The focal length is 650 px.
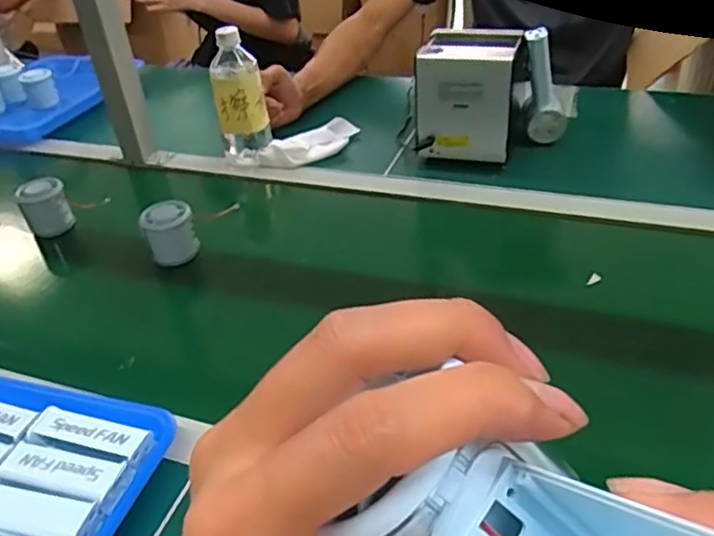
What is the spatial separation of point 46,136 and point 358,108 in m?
0.519

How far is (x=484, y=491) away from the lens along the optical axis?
0.451 ft

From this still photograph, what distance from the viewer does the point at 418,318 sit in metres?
0.151

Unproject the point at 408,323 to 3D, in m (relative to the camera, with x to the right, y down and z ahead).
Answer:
(0.012, 0.013, 0.150)

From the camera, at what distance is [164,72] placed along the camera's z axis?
142.5 centimetres

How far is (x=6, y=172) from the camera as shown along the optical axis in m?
1.210

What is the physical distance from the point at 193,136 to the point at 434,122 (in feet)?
2.187

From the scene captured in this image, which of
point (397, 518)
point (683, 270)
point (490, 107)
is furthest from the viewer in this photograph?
point (683, 270)

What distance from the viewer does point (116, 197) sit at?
97.1 cm

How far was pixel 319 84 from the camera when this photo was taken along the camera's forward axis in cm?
108.7

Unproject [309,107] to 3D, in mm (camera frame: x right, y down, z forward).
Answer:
(-78, -262, 1063)

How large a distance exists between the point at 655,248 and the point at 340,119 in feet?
2.230

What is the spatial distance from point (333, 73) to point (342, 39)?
0.242 feet

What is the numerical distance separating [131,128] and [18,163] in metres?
0.413

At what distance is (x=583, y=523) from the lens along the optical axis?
13.7 cm

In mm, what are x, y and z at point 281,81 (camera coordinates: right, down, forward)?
(-115, -285, 992)

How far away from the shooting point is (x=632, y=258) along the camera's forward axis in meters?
1.288

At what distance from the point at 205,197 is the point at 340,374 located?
3.150 ft

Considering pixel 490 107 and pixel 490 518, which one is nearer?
pixel 490 518

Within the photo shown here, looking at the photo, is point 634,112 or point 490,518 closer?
point 490,518

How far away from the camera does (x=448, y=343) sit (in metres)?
0.150

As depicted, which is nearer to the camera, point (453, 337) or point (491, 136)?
point (453, 337)

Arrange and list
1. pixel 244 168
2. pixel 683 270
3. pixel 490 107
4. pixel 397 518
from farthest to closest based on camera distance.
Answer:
pixel 683 270 → pixel 244 168 → pixel 490 107 → pixel 397 518
